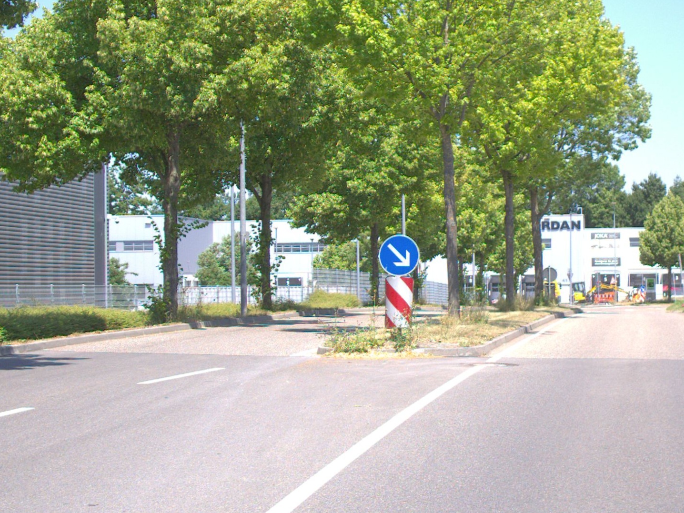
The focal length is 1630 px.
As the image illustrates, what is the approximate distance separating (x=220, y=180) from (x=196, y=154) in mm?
5924

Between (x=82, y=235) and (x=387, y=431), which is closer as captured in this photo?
(x=387, y=431)

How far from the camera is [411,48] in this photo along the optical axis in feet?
93.4

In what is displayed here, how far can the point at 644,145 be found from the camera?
5663 centimetres

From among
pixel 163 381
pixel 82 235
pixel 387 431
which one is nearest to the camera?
pixel 387 431

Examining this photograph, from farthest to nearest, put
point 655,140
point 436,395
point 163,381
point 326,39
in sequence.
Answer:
1. point 655,140
2. point 326,39
3. point 163,381
4. point 436,395

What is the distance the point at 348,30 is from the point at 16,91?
7108 millimetres

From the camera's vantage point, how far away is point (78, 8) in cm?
3306

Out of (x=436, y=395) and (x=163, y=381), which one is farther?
(x=163, y=381)

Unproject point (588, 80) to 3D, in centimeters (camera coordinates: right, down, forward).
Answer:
(644, -457, 4252)

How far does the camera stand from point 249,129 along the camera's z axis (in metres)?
38.3

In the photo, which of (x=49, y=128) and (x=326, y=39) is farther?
(x=49, y=128)

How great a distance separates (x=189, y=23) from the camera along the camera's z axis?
101 feet

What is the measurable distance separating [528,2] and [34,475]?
811 inches

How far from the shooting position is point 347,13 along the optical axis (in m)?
29.5

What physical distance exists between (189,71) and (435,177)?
3046 cm

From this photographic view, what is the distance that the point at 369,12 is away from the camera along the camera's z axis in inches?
1117

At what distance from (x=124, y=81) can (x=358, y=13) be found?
5.71 meters

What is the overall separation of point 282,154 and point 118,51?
35.9ft

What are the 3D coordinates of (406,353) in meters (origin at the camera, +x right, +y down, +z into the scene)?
(0.90, 1.36, 23.03)

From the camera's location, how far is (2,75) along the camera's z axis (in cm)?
3272

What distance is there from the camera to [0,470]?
33.5 feet

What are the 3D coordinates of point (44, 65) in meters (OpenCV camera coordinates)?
(-5.94, -3.78, 32.64)
